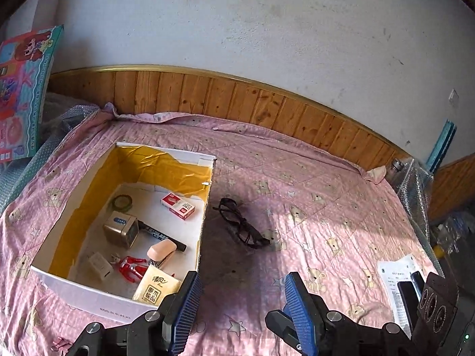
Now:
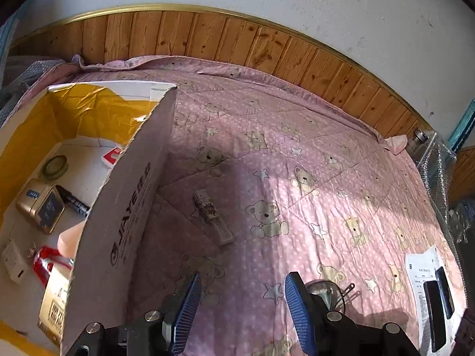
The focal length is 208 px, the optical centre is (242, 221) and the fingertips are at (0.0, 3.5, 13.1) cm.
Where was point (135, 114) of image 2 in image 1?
[186, 172]
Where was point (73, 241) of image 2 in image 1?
[161, 251]
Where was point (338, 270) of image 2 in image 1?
[321, 271]
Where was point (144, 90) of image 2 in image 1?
[194, 158]
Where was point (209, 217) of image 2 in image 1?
[238, 240]
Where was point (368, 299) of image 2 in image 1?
[345, 290]
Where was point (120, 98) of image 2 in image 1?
[176, 161]
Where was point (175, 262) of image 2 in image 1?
[221, 266]
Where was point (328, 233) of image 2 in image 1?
[313, 248]
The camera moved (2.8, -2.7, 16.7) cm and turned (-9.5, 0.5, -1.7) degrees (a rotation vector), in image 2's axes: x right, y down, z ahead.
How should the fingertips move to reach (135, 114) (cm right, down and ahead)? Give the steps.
In image 1: (186, 172)
Lens distortion: too large to triangulate
Estimated depth: about 22.7 cm
Right of the camera: about -14.5 cm
Down from the camera: about -14.5 cm
From the fingertips = (right, down, depth) - fingertips = (-14.5, -14.5, 22.7) - (0.0, 3.5, 13.1) = (-14.5, -18.0, 9.6) cm
If I closed now, would that point be between the fingertips? no
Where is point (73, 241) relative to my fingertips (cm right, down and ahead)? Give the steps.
In image 1: (161, 251)
Lens distortion: too large to triangulate
Estimated depth: about 15.4 cm
Right of the camera: about -16.7 cm
Down from the camera: about 1.9 cm
From the fingertips = (right, down, depth) - fingertips = (-16.7, 1.9, 15.4) - (0.0, 3.5, 13.1) = (-16.7, -1.6, 2.3) cm
If I closed now, would that point be between the fingertips? no
